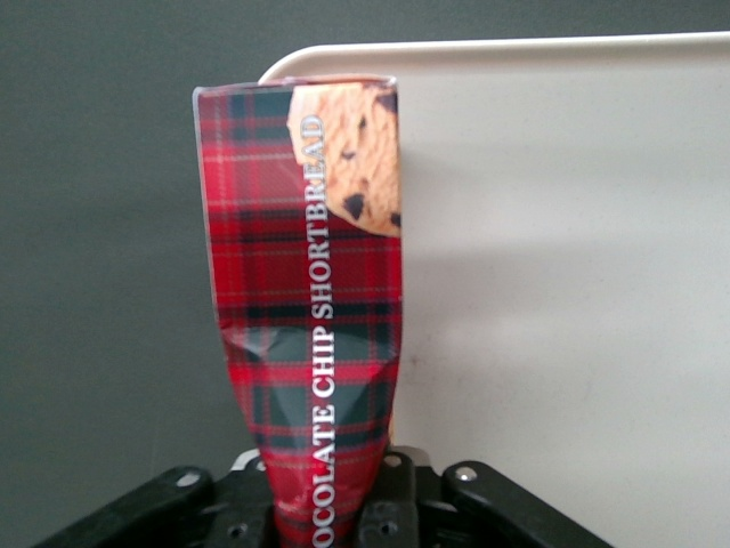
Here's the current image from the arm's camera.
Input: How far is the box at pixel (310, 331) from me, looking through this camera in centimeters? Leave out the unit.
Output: 8.9
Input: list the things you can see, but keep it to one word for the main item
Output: shortbread
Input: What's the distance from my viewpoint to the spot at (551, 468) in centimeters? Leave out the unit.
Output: 19.7
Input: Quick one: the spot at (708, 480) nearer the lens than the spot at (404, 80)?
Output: nope
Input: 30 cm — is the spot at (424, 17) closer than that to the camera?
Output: yep
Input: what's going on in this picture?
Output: a black gripper is holding a red tartan package of chocolate chip shortbread, with a white tray behind it on a dark grey surface.
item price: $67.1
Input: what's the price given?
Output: it's $67.1
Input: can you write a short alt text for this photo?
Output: a tartan shortbread package gripped by black robot fingers beside a white tray.
